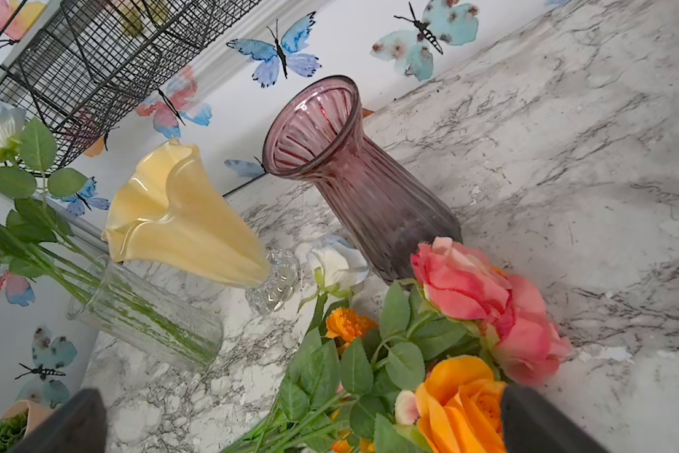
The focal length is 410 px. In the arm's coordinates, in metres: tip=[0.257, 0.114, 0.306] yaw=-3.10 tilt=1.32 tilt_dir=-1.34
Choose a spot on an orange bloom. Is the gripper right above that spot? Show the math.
Orange bloom: at (349, 325)
Spot straight below the gripper: below the picture
Error right in the picture ≈ -0.134 m
Error up in the picture ≈ 0.172 m
Picture right, in the arm's axes = (cos(yaw), sin(yaw)) = (cos(-3.10), sin(-3.10)) = (-0.999, -0.042)
Picture up, in the arm's axes = (-sin(yaw), cos(yaw)) = (0.042, -0.999)
Move = error right × picture right + error up × picture up = -0.134 × (-0.999, -0.042) + 0.172 × (0.042, -0.999) = (0.141, -0.166) m
Target = tip + move = (0.257, 0.114) + (0.141, -0.166) = (0.398, -0.052) m
Length of the move = √(0.141² + (-0.166)²) = 0.218 m
Lined up (within 0.02 m)? 0.218 ≥ 0.02, so no
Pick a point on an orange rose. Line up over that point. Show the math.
Orange rose: at (459, 394)
Spot straight below the gripper: below the picture
Error right in the picture ≈ -0.020 m
Error up in the picture ≈ 0.066 m
Picture right, in the arm's axes = (cos(yaw), sin(yaw)) = (cos(-3.10), sin(-3.10)) = (-0.999, -0.042)
Picture up, in the arm's axes = (-sin(yaw), cos(yaw)) = (0.042, -0.999)
Move = error right × picture right + error up × picture up = -0.020 × (-0.999, -0.042) + 0.066 × (0.042, -0.999) = (0.023, -0.065) m
Target = tip + move = (0.257, 0.114) + (0.023, -0.065) = (0.280, 0.049) m
Length of the move = √(0.023² + (-0.065)²) = 0.069 m
Lined up before moving (within 0.02 m)? 0.069 ≥ 0.02, so no
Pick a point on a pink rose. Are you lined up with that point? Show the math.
Pink rose: at (472, 292)
Spot straight below the gripper: below the picture
Error right in the picture ≈ 0.000 m
Error up in the picture ≈ 0.138 m
Picture right, in the arm's axes = (cos(yaw), sin(yaw)) = (cos(-3.10), sin(-3.10)) = (-0.999, -0.042)
Picture up, in the arm's axes = (-sin(yaw), cos(yaw)) = (0.042, -0.999)
Move = error right × picture right + error up × picture up = 0.000 × (-0.999, -0.042) + 0.138 × (0.042, -0.999) = (0.006, -0.138) m
Target = tip + move = (0.257, 0.114) + (0.006, -0.138) = (0.263, -0.024) m
Length of the move = √(0.006² + (-0.138)²) = 0.138 m
Lined up (within 0.02 m)? 0.138 ≥ 0.02, so no
